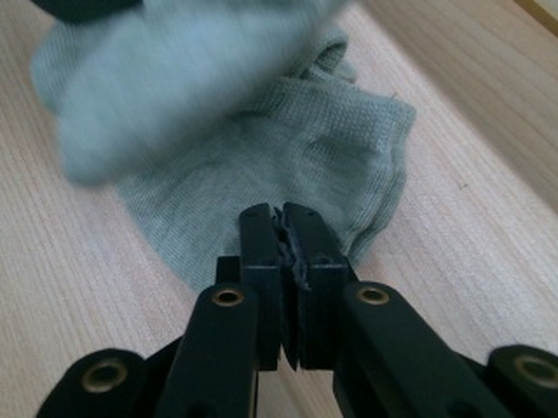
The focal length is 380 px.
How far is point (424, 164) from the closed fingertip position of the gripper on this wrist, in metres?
0.053

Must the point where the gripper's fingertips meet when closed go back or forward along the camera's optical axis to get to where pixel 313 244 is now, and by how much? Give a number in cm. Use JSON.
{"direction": "back", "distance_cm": 3.9}

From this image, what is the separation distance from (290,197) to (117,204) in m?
0.058

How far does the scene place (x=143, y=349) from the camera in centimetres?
10.7

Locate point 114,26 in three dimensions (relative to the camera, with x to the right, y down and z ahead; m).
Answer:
(-0.032, -0.035, 0.070)

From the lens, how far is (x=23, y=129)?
0.422 feet

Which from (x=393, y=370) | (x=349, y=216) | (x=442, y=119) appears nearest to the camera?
(x=393, y=370)

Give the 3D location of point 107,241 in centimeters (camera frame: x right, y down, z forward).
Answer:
(-5.5, 1.0, 11.7)

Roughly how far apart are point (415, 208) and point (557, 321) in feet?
0.152

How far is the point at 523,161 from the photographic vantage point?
0.122 m

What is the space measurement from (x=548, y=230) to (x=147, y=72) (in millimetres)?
117

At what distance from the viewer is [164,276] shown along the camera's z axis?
11.2cm

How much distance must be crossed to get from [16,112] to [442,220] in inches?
5.95

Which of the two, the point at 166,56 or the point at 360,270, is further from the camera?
the point at 360,270

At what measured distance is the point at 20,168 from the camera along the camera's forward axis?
124 mm

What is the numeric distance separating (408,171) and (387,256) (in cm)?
2.8

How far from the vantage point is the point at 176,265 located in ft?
0.351

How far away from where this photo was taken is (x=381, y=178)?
98 millimetres

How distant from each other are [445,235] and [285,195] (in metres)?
0.050

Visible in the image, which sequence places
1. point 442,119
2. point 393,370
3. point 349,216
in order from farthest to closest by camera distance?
1. point 442,119
2. point 349,216
3. point 393,370

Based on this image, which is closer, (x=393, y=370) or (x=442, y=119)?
(x=393, y=370)

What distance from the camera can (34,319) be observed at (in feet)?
0.360

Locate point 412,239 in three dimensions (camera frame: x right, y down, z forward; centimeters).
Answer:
(3.9, 0.9, 11.6)

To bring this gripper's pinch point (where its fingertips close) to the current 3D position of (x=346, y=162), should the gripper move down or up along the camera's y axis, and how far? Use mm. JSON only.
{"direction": "up", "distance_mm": 21}

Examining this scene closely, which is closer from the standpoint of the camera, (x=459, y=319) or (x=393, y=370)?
(x=393, y=370)

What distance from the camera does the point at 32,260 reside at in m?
0.115

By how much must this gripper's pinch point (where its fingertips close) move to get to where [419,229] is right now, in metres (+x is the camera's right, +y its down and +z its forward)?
(0.043, -0.003, 0.004)
